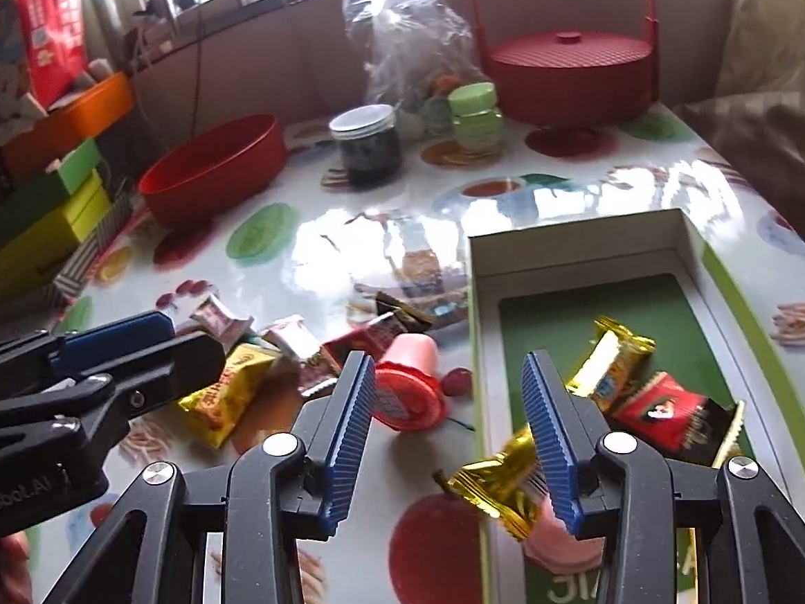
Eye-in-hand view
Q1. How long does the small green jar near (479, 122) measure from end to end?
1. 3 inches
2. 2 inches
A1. 1. 3 inches

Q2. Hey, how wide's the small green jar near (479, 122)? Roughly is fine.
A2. 2 inches

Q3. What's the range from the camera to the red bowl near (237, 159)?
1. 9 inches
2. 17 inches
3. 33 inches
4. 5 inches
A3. 2. 17 inches

